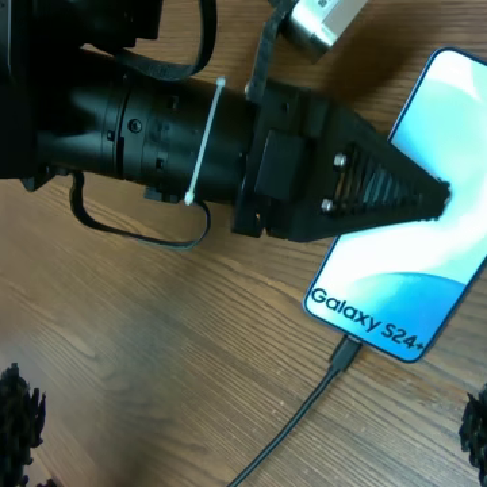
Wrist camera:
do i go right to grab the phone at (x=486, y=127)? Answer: yes
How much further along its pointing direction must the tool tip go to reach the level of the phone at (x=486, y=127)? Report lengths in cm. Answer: I'd say 16cm.
